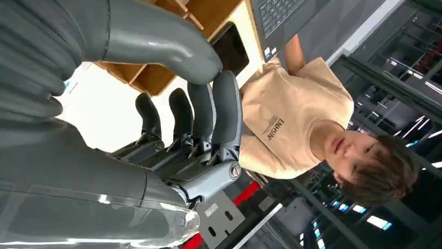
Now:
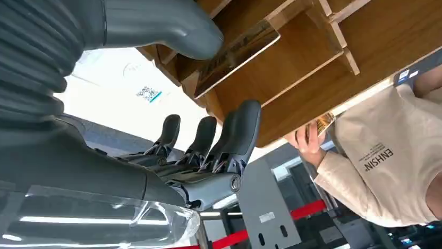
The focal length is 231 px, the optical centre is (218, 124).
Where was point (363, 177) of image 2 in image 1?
[268, 146]
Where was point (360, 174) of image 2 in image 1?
[266, 145]
